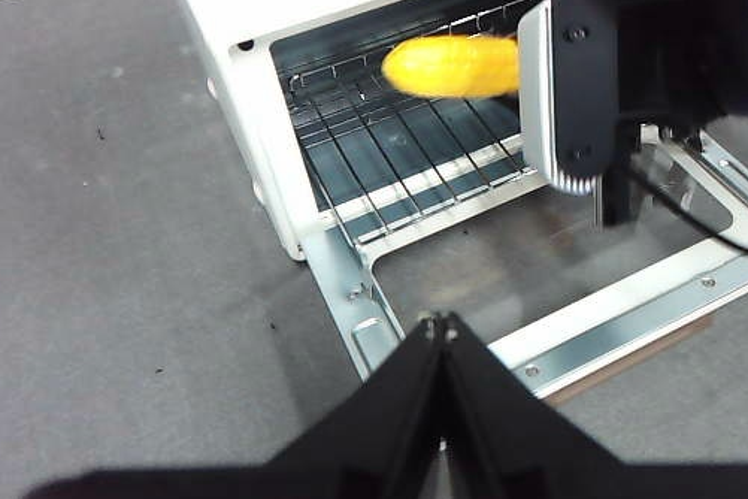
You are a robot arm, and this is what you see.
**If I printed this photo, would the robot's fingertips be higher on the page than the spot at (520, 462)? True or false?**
True.

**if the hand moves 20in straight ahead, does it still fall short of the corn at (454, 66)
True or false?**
False.

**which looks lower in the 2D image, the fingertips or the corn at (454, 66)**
The fingertips.

